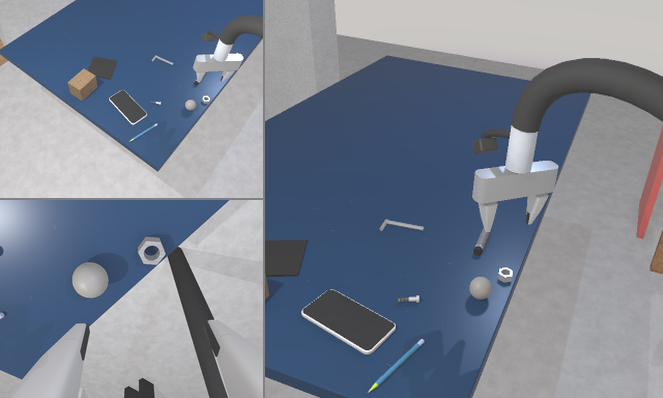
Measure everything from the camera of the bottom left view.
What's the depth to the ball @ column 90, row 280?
About 21.6 cm.
